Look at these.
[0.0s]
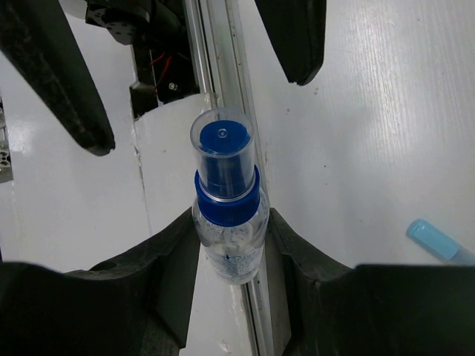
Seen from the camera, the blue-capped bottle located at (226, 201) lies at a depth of 0.090m.
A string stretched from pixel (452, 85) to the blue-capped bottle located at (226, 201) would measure 0.322m.
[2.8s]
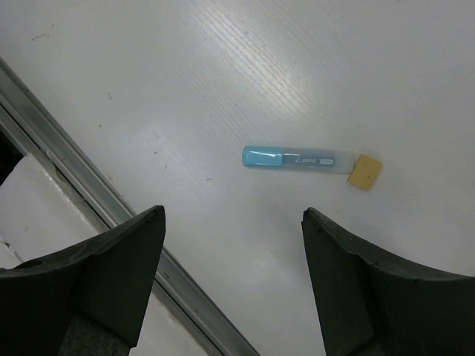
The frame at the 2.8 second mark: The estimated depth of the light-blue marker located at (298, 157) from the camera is 0.309m.
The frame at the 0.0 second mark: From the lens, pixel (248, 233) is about 0.109m away.
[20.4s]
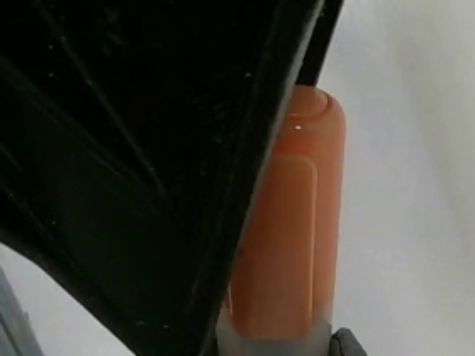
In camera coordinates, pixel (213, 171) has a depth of 0.083m.
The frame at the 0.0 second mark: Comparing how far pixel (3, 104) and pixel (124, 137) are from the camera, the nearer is pixel (124, 137).
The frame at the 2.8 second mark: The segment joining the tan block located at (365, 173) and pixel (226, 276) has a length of 0.206m.
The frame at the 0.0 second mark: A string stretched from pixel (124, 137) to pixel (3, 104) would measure 0.360m.
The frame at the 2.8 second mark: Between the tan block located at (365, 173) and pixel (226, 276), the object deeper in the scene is pixel (226, 276).
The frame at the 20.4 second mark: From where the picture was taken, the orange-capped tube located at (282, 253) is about 0.108m away.
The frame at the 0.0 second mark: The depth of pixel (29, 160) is 0.596m.
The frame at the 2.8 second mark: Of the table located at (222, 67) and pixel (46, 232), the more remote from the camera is pixel (46, 232).
